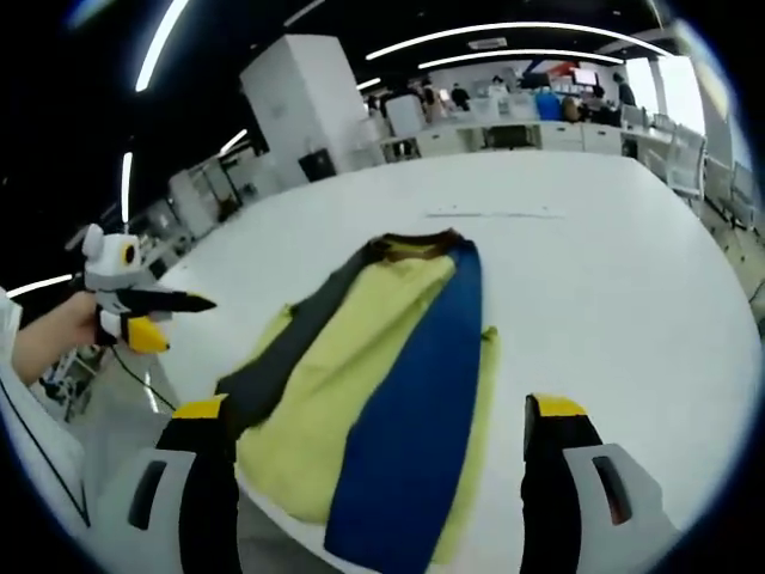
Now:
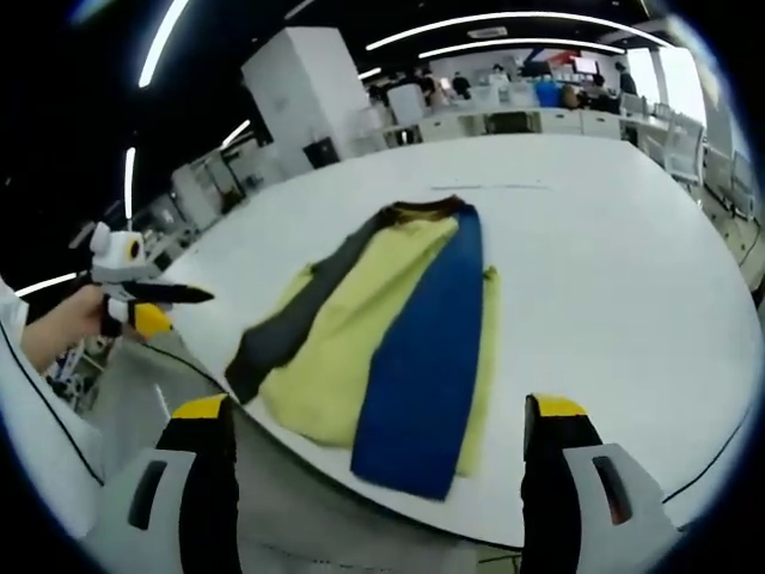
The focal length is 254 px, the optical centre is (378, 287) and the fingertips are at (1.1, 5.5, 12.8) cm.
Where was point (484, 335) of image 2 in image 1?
[478, 409]
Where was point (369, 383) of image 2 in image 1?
[346, 459]
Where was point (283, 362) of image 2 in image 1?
[258, 422]
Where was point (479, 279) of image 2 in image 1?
[477, 340]
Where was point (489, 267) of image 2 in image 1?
[489, 327]
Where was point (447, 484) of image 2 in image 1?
[422, 570]
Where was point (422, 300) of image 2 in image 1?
[411, 361]
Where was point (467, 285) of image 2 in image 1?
[462, 344]
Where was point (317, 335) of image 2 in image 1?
[293, 395]
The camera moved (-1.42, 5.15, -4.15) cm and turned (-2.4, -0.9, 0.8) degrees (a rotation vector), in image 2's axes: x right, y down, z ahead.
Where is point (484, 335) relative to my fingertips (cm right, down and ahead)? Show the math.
Same point in image 1: (478, 409)
Lens distortion: too large to triangulate
Depth ≈ 23.3 cm
Right of the camera ≈ 10.5 cm
Down from the camera ≈ 4.7 cm
From the fingertips = (right, down, depth) - fingertips = (10.5, 4.7, 23.3) - (1.1, 5.5, 12.8) = (9.4, -0.8, 10.5) cm
If I closed now, would that point be between the fingertips? no
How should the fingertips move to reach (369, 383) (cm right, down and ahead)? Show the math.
Same point in image 1: (346, 459)
Lens distortion: too large to triangulate
Depth ≈ 23.1 cm
Right of the camera ≈ -0.8 cm
Down from the camera ≈ 9.2 cm
From the fingertips = (right, down, depth) - fingertips = (-0.8, 9.2, 23.1) - (1.1, 5.5, 12.8) = (-1.9, 3.7, 10.3) cm
If I closed now, would that point be between the fingertips? no
